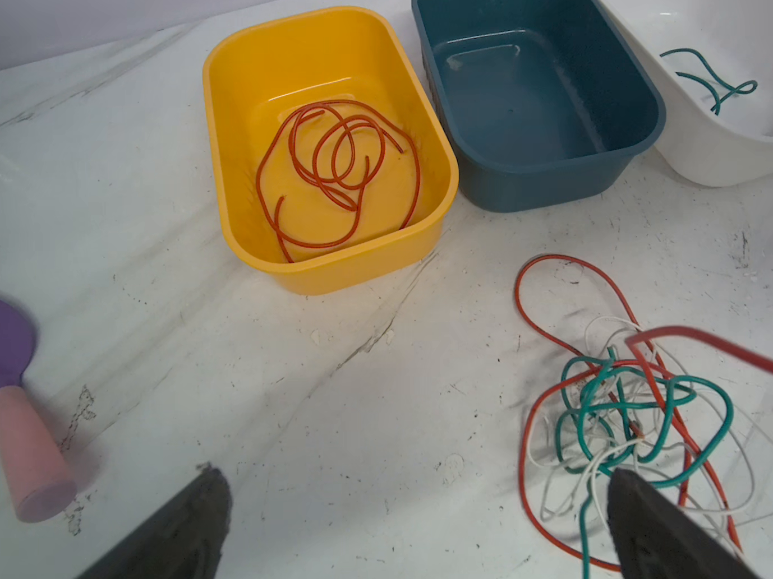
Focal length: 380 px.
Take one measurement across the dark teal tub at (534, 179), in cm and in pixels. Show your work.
True size ≈ 17.1 cm
Edges: (433, 103), (634, 56)
Size in pixels = sqrt((634 - 433)^2 + (103 - 56)^2) = 206 px
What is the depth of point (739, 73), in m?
0.384
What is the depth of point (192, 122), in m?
0.382
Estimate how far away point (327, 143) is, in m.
0.359
